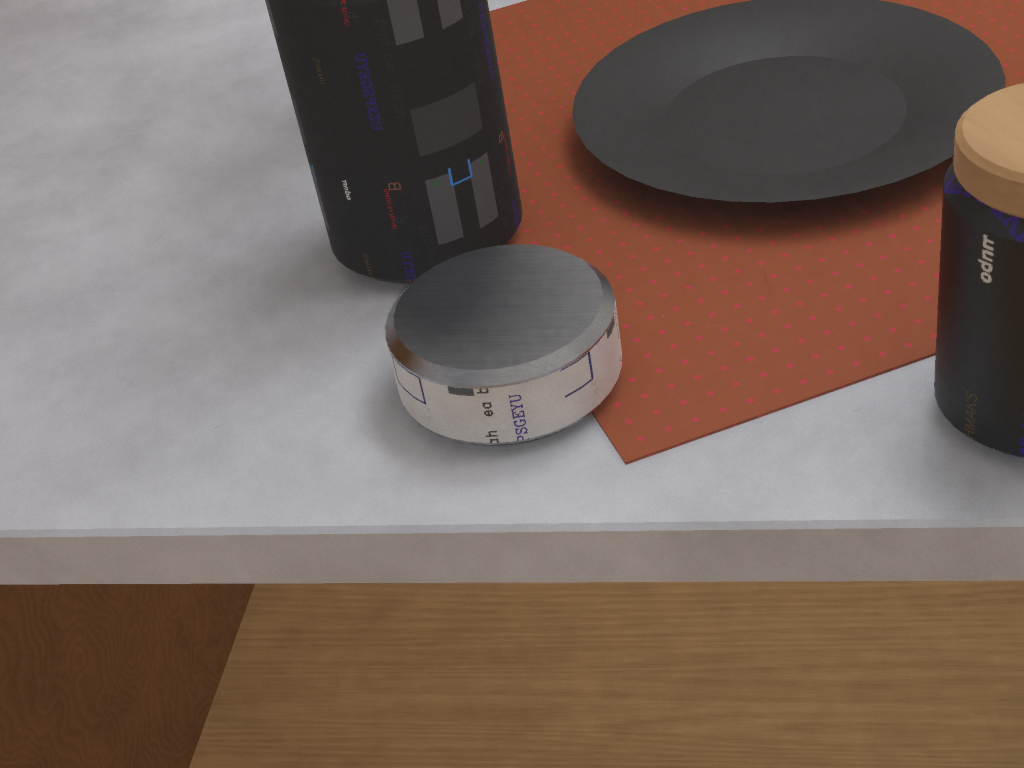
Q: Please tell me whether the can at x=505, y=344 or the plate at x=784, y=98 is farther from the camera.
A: plate
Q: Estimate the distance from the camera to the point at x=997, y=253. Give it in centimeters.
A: 42.8
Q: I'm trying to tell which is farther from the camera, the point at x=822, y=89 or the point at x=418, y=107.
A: point at x=822, y=89
